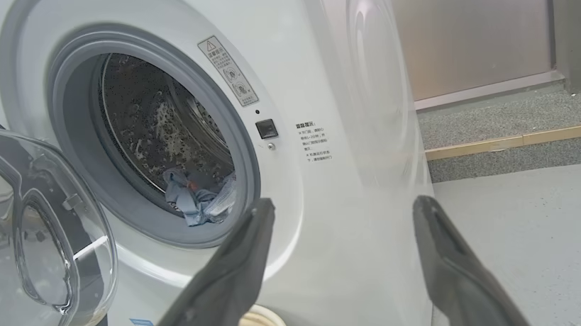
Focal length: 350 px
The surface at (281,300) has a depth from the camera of 0.543 m.
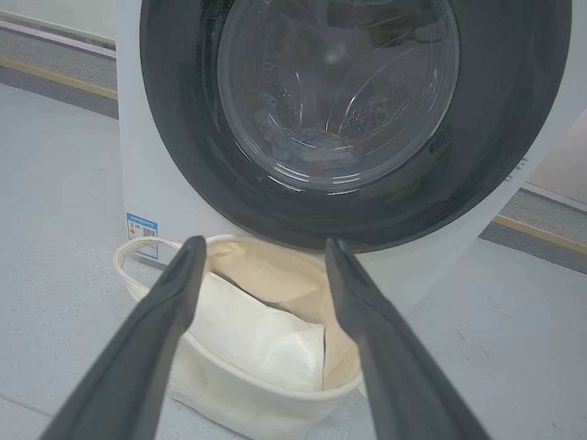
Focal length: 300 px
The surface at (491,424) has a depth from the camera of 0.607 m.
